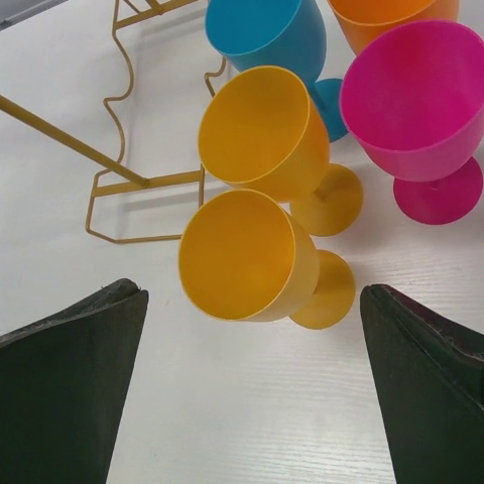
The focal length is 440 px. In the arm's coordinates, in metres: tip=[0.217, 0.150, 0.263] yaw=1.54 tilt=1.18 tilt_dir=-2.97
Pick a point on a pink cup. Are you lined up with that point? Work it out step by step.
Pink cup: at (417, 80)
Spot straight below the gripper: (387, 330)
Error right in the picture ~ 0.052 m
Error up in the picture ~ 0.158 m
Picture right, in the arm's axes = (cos(yaw), sin(yaw)) = (cos(1.54), sin(1.54)) = (0.031, 1.000)
Picture up, in the arm's axes = (-sin(yaw), cos(yaw)) = (-1.000, 0.031)
Move = error right * picture right + error up * picture up = 0.052 * (0.031, 1.000) + 0.158 * (-1.000, 0.031) = (-0.156, 0.057) m
Goal = tip + move = (0.217, 0.150) + (-0.156, 0.057) = (0.061, 0.207) m
Distance to move = sqrt((-0.156)**2 + 0.057**2) = 0.166 m
Lined up (within 0.02 m)? 0.166 >= 0.02, so no
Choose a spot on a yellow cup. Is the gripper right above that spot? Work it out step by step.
Yellow cup: at (257, 276)
Spot straight below the gripper: (387, 330)
Error right in the picture ~ -0.079 m
Error up in the picture ~ 0.038 m
Picture right, in the arm's axes = (cos(yaw), sin(yaw)) = (cos(1.54), sin(1.54)) = (0.031, 1.000)
Picture up, in the arm's axes = (-sin(yaw), cos(yaw)) = (-1.000, 0.031)
Move = error right * picture right + error up * picture up = -0.079 * (0.031, 1.000) + 0.038 * (-1.000, 0.031) = (-0.040, -0.078) m
Goal = tip + move = (0.217, 0.150) + (-0.040, -0.078) = (0.177, 0.072) m
Distance to move = sqrt((-0.040)**2 + (-0.078)**2) = 0.088 m
Lined up (within 0.02 m)? 0.088 >= 0.02, so no
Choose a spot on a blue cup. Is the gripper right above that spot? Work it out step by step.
Blue cup: at (245, 27)
Spot straight below the gripper: (387, 330)
Error right in the picture ~ -0.072 m
Error up in the picture ~ 0.234 m
Picture right, in the arm's axes = (cos(yaw), sin(yaw)) = (cos(1.54), sin(1.54)) = (0.031, 1.000)
Picture up, in the arm's axes = (-sin(yaw), cos(yaw)) = (-1.000, 0.031)
Move = error right * picture right + error up * picture up = -0.072 * (0.031, 1.000) + 0.234 * (-1.000, 0.031) = (-0.236, -0.065) m
Goal = tip + move = (0.217, 0.150) + (-0.236, -0.065) = (-0.019, 0.085) m
Distance to move = sqrt((-0.236)**2 + (-0.065)**2) = 0.245 m
Lined up (within 0.02 m)? 0.245 >= 0.02, so no
